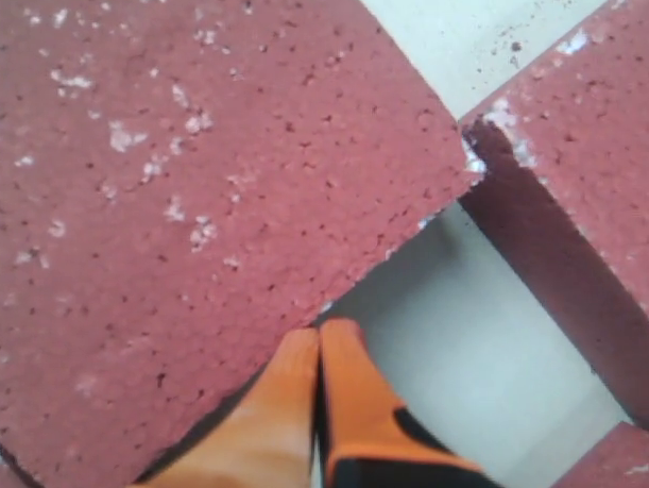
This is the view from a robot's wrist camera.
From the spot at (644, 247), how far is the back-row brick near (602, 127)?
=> 1.2 inches
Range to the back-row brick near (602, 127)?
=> 4.9 inches
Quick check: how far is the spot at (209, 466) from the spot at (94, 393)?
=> 2.5 inches
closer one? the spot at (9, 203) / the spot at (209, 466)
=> the spot at (209, 466)
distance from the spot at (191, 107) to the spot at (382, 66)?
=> 1.7 inches
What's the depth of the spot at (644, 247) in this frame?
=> 4.9 inches
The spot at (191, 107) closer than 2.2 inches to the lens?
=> no
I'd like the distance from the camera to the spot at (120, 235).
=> 4.6 inches
